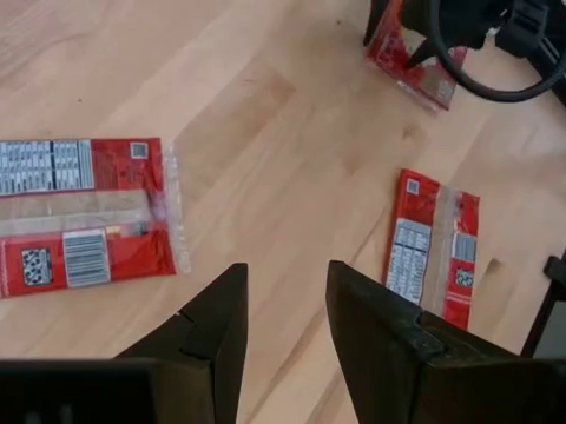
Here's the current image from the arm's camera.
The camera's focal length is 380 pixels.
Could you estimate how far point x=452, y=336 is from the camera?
Somewhere near 6.5 centimeters.

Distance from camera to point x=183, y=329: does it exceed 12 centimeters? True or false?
False.

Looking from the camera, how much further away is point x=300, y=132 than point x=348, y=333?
Point x=300, y=132 is farther by 26.2 centimeters.

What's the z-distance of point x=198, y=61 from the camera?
Maybe 31.6 centimeters.

